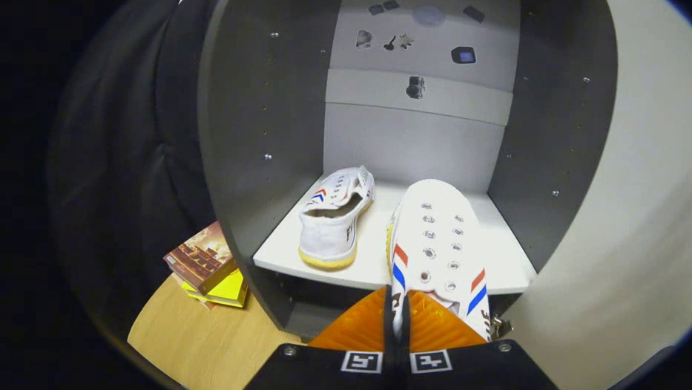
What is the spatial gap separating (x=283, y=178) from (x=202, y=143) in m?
0.16

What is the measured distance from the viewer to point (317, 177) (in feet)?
1.51

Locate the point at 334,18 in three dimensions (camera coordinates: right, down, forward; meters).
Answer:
(-0.044, -0.355, 0.326)

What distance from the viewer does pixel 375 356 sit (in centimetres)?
6.9

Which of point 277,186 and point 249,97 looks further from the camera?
point 277,186

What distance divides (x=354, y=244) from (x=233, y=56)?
0.25 m

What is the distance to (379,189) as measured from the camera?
1.481ft

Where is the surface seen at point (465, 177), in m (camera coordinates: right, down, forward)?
(0.232, -0.038, 0.435)

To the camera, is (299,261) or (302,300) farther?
(302,300)

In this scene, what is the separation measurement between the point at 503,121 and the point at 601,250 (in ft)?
1.11

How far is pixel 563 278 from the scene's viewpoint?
154 millimetres

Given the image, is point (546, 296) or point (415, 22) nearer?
point (546, 296)

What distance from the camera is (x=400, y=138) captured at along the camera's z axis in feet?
1.40

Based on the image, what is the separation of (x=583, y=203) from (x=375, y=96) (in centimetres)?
37.4

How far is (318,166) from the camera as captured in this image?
45.9 cm

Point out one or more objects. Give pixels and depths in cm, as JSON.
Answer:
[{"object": "cabinet shelf", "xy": [376, 258], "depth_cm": 27.1}]

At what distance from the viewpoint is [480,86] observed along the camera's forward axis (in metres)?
0.34

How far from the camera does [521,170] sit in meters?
0.30
